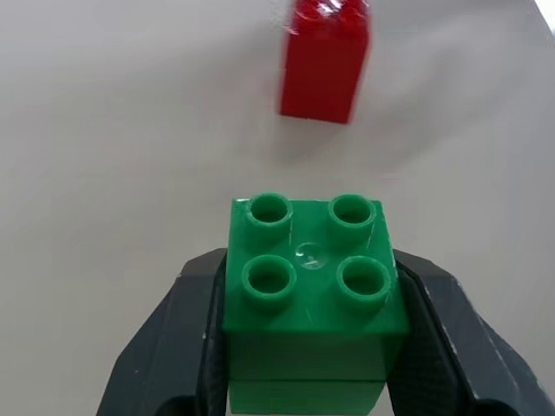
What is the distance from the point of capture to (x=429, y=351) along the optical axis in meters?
0.064

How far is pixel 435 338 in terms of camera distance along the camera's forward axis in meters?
0.063

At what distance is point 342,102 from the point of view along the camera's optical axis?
181 millimetres

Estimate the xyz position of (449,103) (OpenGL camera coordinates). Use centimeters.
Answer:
(7.3, 4.4, -19.4)

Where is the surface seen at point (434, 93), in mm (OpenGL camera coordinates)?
(68, 50, -198)

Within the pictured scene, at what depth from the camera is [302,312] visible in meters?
0.072

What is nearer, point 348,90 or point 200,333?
point 200,333

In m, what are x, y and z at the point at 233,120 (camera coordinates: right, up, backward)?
(-0.018, 0.035, -0.185)

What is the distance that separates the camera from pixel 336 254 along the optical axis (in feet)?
0.262

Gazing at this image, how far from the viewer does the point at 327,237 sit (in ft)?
0.270

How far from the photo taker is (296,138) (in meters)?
0.179

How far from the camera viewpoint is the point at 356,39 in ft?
0.542

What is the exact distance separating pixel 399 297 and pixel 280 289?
0.020m

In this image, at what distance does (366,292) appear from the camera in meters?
0.077

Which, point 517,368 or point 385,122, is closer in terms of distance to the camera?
point 517,368

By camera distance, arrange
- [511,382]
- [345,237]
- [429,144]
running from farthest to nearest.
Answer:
[429,144], [345,237], [511,382]

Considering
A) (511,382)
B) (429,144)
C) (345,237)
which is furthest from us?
(429,144)

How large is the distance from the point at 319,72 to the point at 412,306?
0.123m

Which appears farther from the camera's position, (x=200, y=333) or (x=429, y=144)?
(x=429, y=144)

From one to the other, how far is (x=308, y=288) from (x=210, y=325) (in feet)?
0.060
